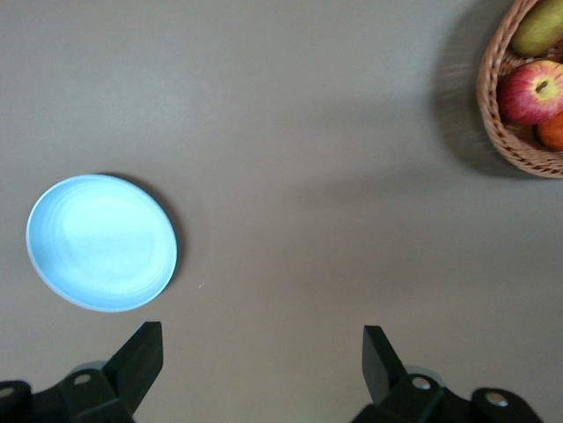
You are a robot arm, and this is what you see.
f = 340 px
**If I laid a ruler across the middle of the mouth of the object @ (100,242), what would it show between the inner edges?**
18.9 cm

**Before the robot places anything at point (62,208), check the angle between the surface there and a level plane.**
20°

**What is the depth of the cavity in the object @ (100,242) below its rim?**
1.9 cm

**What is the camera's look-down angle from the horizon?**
74°

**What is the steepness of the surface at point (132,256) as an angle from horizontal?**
2°

